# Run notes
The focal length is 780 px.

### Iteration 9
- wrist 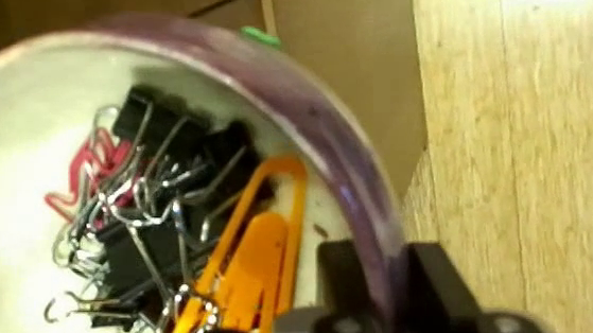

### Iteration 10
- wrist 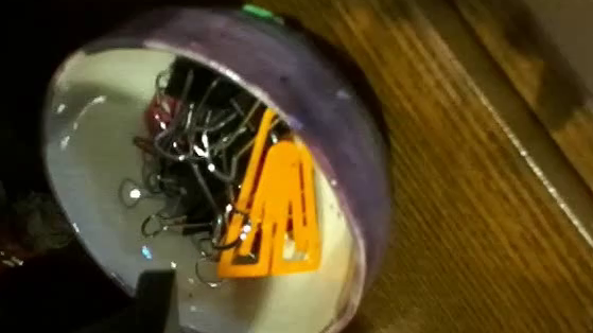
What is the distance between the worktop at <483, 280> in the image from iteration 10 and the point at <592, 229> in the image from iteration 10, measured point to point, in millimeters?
About 38 millimeters, straight-line.
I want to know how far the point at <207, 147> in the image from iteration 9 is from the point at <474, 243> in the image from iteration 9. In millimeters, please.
It's about 1272 millimeters.
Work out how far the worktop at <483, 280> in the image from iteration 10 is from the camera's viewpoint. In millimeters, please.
Estimated at 242 millimeters.
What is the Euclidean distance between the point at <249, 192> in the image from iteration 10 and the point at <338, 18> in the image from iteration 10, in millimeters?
I'd say 55 millimeters.
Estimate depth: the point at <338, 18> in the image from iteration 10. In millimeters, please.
Close to 216 millimeters.
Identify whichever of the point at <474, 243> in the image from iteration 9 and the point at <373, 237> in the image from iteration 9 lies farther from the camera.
The point at <474, 243> in the image from iteration 9 is the farther one.
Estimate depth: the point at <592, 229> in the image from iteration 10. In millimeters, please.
218 millimeters.
